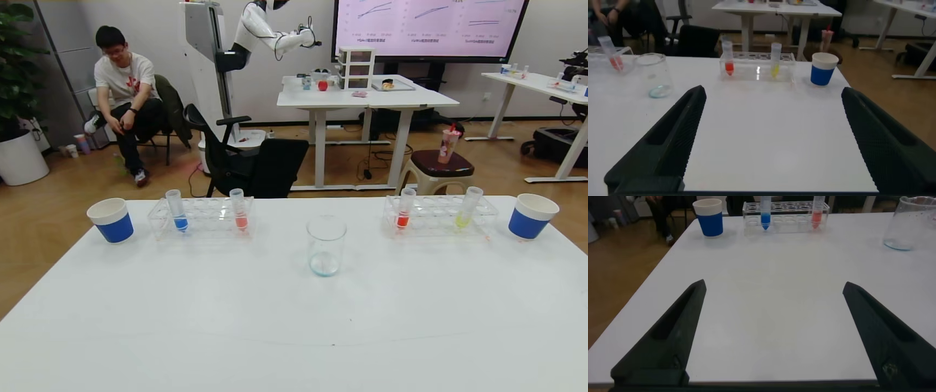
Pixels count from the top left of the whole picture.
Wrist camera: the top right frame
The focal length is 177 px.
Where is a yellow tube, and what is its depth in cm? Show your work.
Pixel: (774, 61)
Opposite edges: (774, 77), (776, 42)
Size in pixels = √((776 - 774)² + (77 - 42)²) = 35 px
Actual size ≈ 11.1 cm
Distance = focal length × actual size / size in pixels = 177 × 11.1 / 35 = 56.1 cm
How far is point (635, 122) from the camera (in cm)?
42.5
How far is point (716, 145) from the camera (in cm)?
37.8
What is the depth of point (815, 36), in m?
3.07
